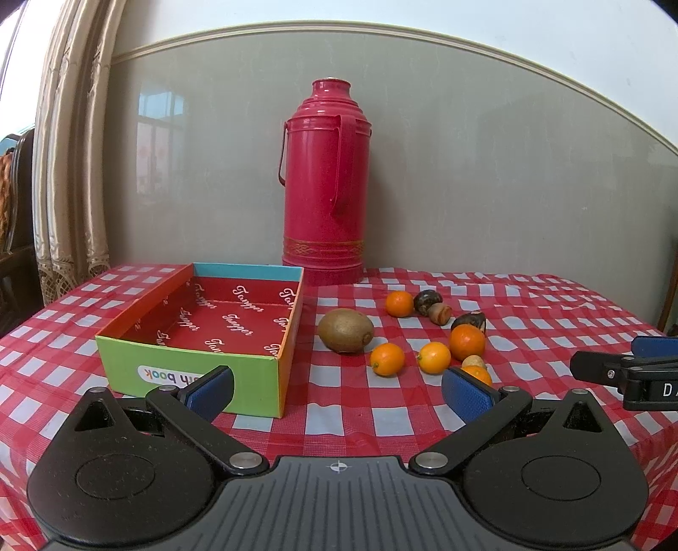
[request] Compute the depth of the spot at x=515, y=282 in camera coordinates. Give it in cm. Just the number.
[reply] 63.3
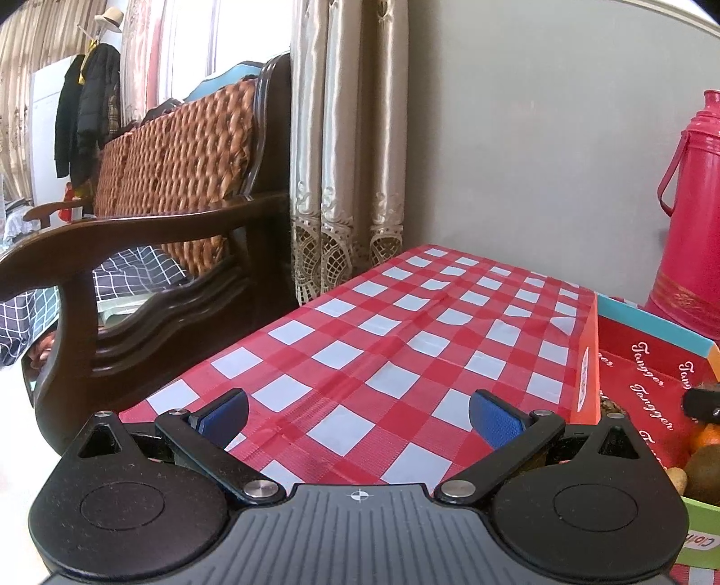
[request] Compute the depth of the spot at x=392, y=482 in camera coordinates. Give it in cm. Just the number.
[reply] 17.6
